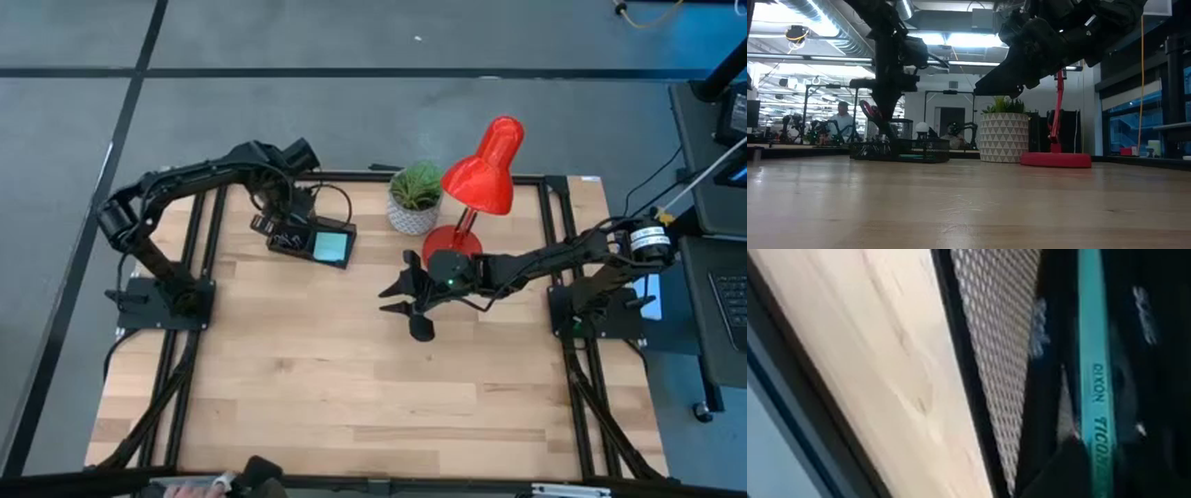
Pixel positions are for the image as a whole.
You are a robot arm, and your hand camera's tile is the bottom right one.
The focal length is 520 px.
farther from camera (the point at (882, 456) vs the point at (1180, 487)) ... the point at (882, 456)
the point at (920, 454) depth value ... 0.26m
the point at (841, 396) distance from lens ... 0.27m
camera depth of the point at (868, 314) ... 0.24m
